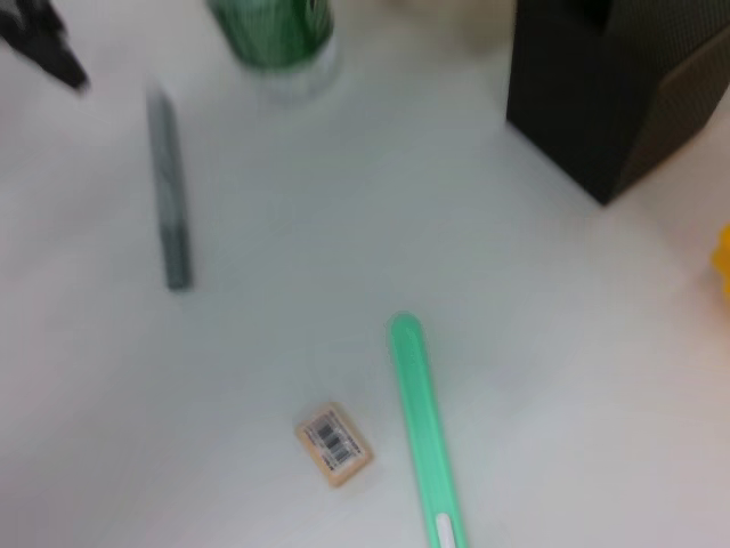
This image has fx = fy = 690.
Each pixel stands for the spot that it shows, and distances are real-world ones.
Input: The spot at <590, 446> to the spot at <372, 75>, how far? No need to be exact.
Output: 228 mm
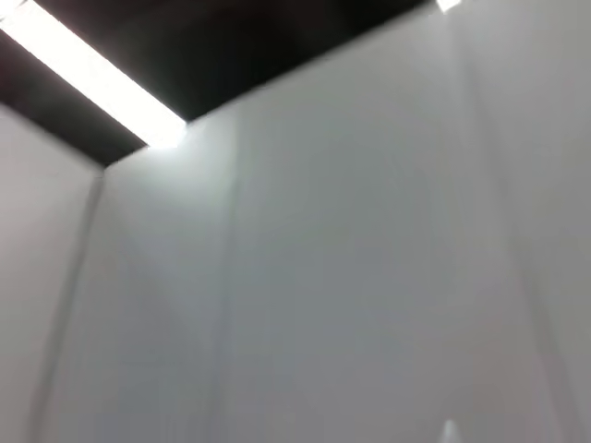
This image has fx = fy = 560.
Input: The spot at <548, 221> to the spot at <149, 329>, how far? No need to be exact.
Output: 579 mm
